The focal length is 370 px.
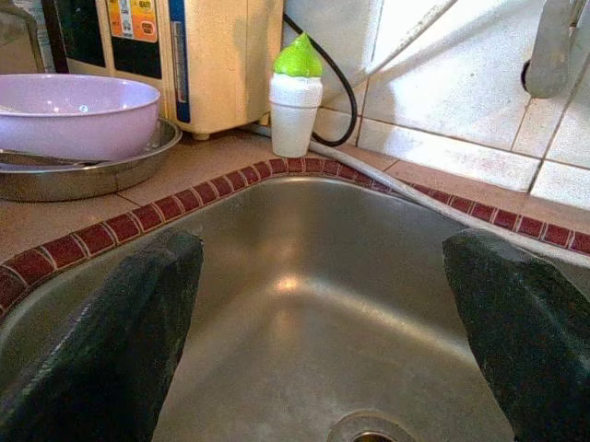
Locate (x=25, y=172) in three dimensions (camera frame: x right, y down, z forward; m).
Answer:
(-0.170, -0.028, 0.232)

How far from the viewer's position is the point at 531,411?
67mm

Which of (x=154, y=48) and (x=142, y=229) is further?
(x=154, y=48)

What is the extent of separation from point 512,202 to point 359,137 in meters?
0.179

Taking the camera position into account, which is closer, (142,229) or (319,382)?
(142,229)

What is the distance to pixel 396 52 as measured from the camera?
1.241 ft

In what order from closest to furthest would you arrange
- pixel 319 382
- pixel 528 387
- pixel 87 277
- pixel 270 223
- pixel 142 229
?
pixel 528 387 < pixel 87 277 < pixel 142 229 < pixel 319 382 < pixel 270 223

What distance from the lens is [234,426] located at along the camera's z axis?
0.940 ft

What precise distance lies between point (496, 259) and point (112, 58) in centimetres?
41.4

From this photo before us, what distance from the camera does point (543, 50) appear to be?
27.4 cm

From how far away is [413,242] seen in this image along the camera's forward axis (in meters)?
0.349

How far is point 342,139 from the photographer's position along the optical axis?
42.2 centimetres

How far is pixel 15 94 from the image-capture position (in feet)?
0.990

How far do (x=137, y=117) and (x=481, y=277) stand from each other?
25.4cm

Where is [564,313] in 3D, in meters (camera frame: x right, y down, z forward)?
(0.046, 0.017, 0.063)

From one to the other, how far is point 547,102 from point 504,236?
14.1 centimetres

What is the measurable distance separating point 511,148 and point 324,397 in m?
0.298

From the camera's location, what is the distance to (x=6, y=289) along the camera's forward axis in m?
0.187

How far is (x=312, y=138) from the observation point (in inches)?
17.49

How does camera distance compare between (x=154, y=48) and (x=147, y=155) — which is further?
(x=154, y=48)

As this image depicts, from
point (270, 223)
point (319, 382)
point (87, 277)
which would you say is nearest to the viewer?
point (87, 277)

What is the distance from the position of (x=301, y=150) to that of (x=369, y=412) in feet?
0.835

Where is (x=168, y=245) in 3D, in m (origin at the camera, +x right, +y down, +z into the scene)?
(-0.028, 0.007, 0.083)
